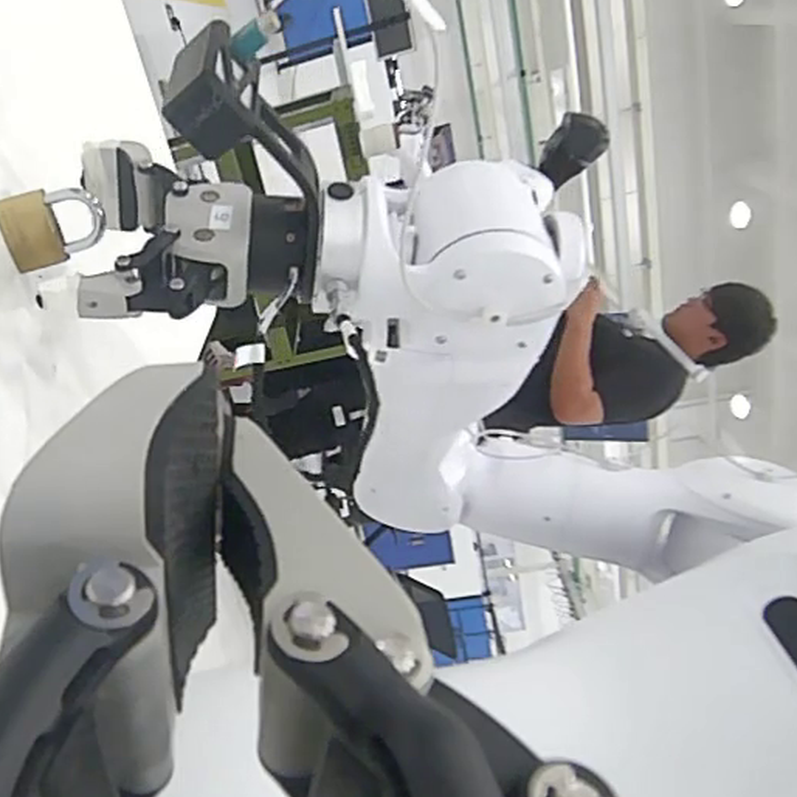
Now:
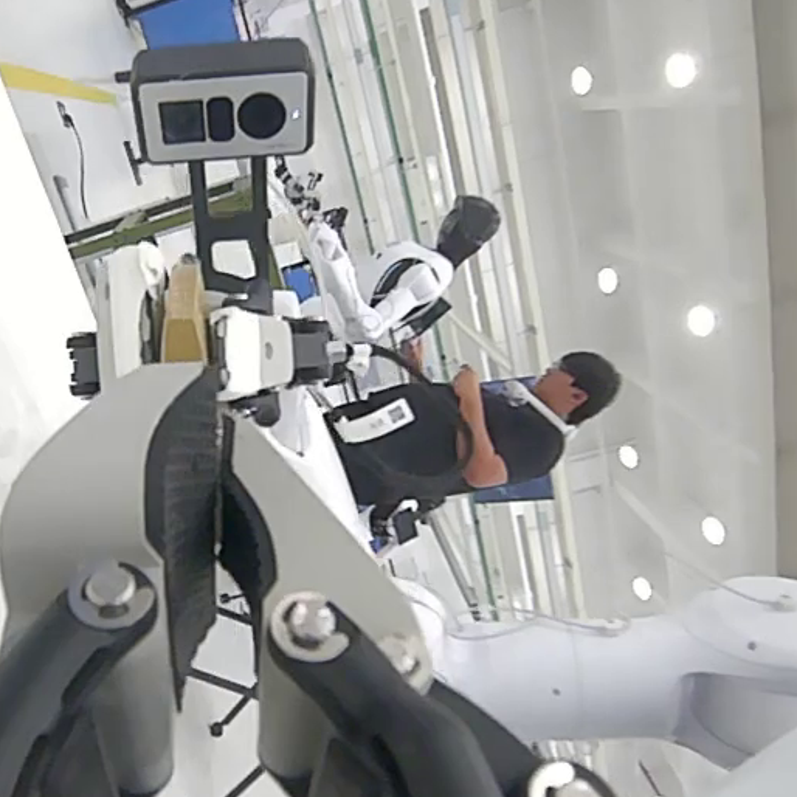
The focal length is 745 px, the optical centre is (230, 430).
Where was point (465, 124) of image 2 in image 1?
[597, 35]
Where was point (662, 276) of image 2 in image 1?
out of view
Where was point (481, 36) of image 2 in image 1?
out of view
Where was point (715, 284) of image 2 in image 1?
out of view
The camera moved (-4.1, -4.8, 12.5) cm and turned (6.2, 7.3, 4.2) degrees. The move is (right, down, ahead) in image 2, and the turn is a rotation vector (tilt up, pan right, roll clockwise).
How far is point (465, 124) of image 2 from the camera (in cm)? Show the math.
In image 1: (597, 35)
Lens distortion: too large to triangulate
Depth by eye ≈ 533.1 cm
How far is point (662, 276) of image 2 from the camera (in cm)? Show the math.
In image 1: out of view, so can't triangulate
Depth by eye ≈ 483.3 cm
